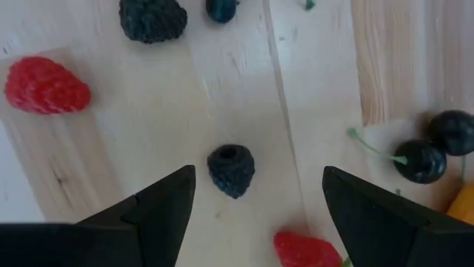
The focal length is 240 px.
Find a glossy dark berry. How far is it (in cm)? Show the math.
Location: (231, 163)
Edge pixels: (215, 150), (249, 184)
Span in the image = sqrt((249 - 215)^2 + (184 - 150)^2) = 48 px
Real span: about 2.3 cm
Depth = focal length * real span / span in the image = 240 * 2.3 / 48 = 11.5 cm
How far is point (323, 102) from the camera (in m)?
0.131
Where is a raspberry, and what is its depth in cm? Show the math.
Location: (45, 91)
Edge pixels: (43, 113), (54, 61)
Span in the image = sqrt((54 - 43)^2 + (113 - 61)^2) = 53 px
Real span: about 2.2 cm
Depth = focal length * real span / span in the image = 240 * 2.2 / 53 = 10.0 cm
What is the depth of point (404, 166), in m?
0.133
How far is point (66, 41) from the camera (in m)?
0.106
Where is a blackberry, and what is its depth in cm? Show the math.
Location: (153, 18)
Edge pixels: (121, 21), (187, 21)
Span in the image = 187 - 121 = 66 px
Real span: about 2.6 cm
Depth = focal length * real span / span in the image = 240 * 2.6 / 66 = 9.5 cm
